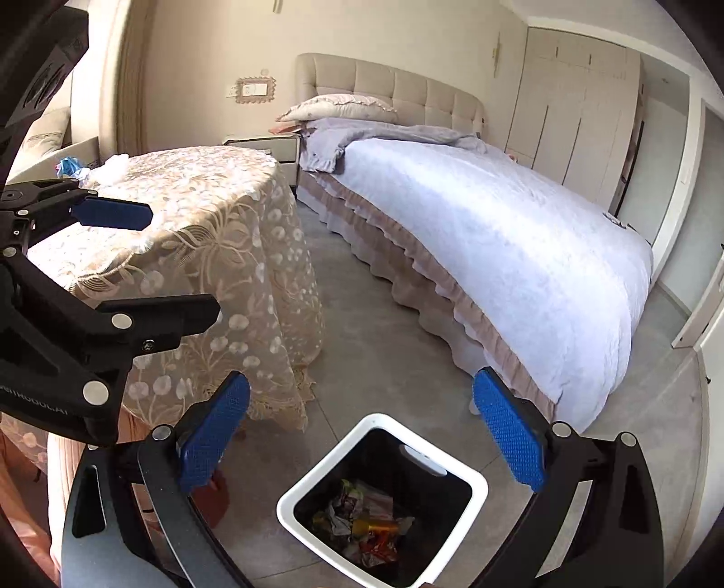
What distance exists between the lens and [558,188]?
1254mm

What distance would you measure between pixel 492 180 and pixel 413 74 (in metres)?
1.725

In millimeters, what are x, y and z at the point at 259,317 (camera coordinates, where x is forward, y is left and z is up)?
(314, 121, -24)

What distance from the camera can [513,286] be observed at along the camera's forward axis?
531 millimetres

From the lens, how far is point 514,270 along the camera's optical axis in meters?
0.529

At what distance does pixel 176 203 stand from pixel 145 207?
0.141 meters

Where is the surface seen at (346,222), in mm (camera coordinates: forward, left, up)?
(1246, 70, 341)

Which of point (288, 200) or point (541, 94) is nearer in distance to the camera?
point (288, 200)

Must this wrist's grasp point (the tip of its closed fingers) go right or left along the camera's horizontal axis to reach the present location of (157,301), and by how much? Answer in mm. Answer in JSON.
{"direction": "left", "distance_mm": 71}

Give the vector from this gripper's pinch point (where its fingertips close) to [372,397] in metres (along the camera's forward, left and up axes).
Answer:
(0.568, -0.026, -0.226)

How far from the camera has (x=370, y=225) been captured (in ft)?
3.472

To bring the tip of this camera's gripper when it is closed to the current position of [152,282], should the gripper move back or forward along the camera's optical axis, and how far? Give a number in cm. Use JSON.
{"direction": "forward", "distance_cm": 5.6}

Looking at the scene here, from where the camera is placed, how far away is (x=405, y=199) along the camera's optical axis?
0.834 m

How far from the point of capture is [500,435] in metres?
0.082

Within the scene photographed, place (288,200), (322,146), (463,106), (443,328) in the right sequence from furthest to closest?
(463,106), (322,146), (443,328), (288,200)

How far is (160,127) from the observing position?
3.966 feet

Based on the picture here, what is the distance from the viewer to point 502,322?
557 millimetres

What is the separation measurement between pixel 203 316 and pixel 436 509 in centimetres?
49.0

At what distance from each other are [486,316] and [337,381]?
41.8cm

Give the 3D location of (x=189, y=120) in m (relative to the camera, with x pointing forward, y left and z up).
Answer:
(1.303, 1.141, 1.173)

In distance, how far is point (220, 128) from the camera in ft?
4.789

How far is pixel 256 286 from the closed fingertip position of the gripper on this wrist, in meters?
0.212

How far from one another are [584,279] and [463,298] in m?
0.315

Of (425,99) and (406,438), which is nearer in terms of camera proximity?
(406,438)

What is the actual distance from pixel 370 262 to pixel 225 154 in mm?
758

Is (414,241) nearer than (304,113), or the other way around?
(414,241)

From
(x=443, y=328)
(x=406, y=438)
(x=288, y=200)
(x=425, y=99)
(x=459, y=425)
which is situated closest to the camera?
(x=406, y=438)
